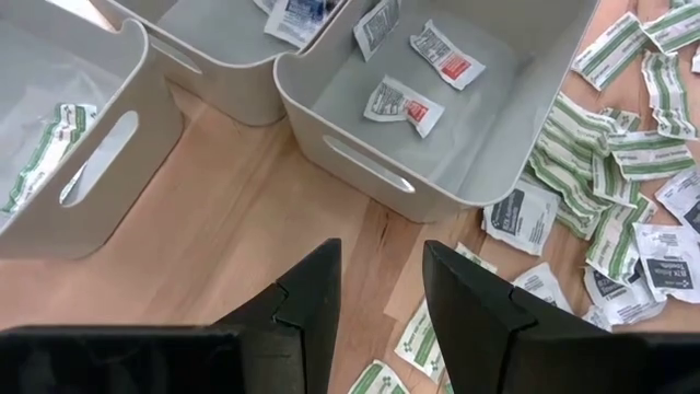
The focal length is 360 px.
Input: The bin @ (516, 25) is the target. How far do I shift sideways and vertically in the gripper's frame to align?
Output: The gripper should go 5 in right and 4 in up.
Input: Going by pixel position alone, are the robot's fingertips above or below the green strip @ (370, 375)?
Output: The robot's fingertips appear above the green strip @ (370, 375) in the image.
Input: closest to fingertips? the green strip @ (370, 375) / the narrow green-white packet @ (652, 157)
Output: The green strip, it's closer.
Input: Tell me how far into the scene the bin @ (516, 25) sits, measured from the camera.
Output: I'd say 11 in.
